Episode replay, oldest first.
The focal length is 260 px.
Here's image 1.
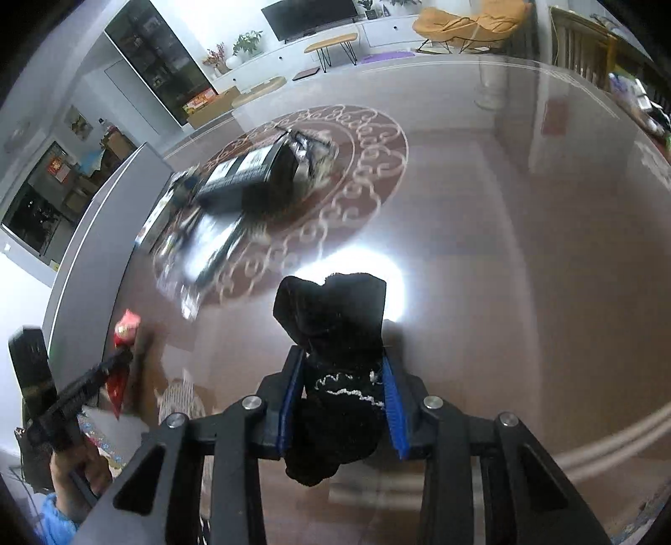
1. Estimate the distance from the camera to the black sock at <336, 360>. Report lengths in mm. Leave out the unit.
111
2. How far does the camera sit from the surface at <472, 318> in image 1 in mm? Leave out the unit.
141
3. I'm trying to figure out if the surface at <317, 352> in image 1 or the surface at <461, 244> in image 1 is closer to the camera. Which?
surface at <317, 352> in image 1
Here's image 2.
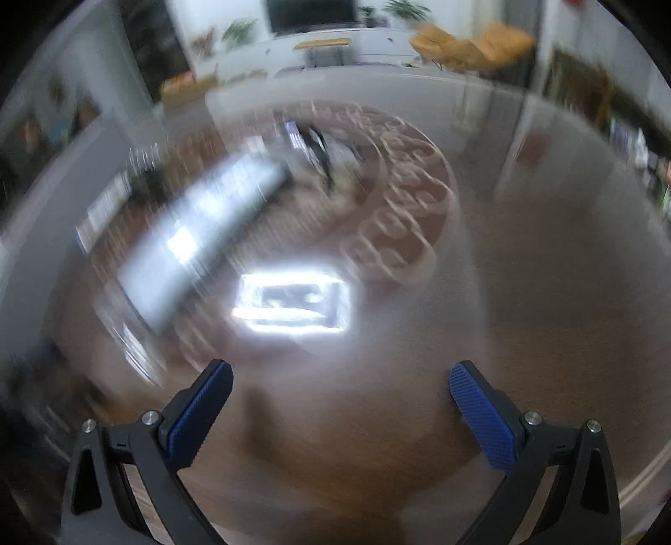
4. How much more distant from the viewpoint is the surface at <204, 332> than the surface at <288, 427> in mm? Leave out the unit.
29
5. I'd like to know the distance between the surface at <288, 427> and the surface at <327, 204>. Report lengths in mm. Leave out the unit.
138
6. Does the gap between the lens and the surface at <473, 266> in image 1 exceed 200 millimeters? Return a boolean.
false
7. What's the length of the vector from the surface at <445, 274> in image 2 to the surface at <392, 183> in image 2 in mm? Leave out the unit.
80
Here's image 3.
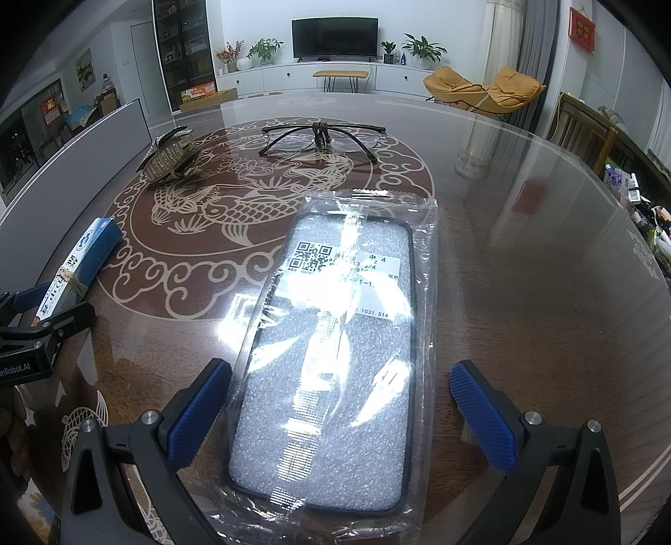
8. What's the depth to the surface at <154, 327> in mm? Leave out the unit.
128
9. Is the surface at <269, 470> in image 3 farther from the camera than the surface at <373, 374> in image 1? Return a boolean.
false
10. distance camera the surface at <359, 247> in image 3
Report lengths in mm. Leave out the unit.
149
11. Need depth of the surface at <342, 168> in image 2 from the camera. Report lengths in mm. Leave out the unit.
188
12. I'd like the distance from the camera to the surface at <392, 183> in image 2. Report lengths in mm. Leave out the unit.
174
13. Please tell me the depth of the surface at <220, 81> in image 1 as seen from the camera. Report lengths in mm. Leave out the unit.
2061
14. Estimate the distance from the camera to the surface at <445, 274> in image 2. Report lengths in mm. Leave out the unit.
138
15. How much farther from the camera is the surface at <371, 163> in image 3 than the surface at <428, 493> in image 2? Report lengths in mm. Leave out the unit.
142
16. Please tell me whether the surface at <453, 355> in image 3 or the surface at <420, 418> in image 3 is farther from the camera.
surface at <453, 355> in image 3
